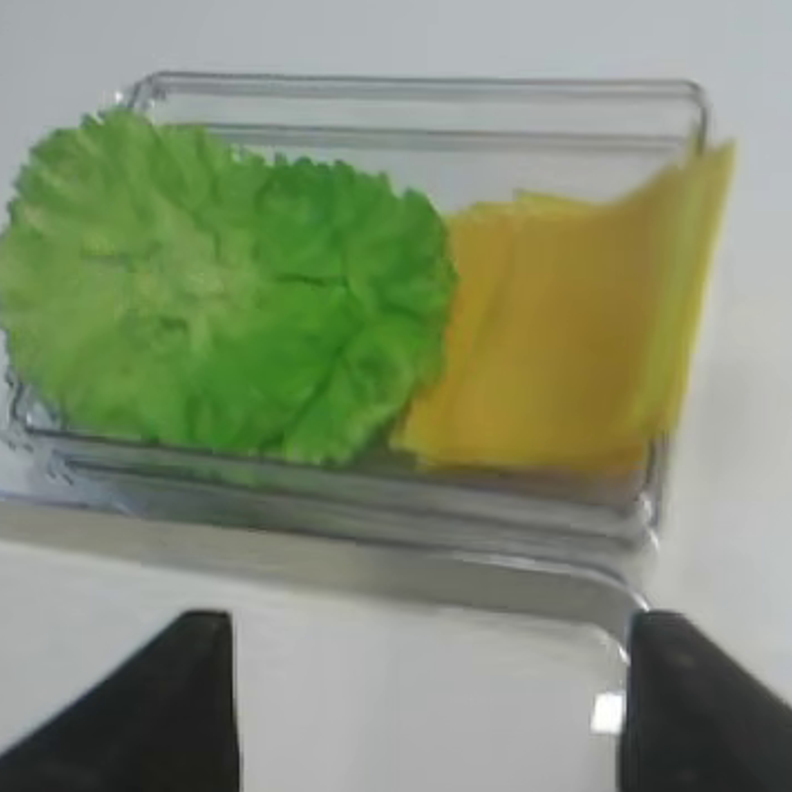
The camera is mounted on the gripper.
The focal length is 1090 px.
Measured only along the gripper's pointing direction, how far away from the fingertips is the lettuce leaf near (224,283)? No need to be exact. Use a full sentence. Ignoring sideways offset, the lettuce leaf near (224,283) is ahead of the fingertips along the gripper's axis by 25 centimetres.
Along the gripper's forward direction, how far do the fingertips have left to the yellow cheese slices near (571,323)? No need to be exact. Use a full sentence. Moving straight along its axis, the tool tip reaches the level of the yellow cheese slices near (571,323) after 21 centimetres.
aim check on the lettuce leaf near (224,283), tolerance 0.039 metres Nope
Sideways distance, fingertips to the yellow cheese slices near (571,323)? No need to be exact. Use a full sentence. To line the gripper up with the yellow cheese slices near (571,323), it needs to move 4 centimetres right.
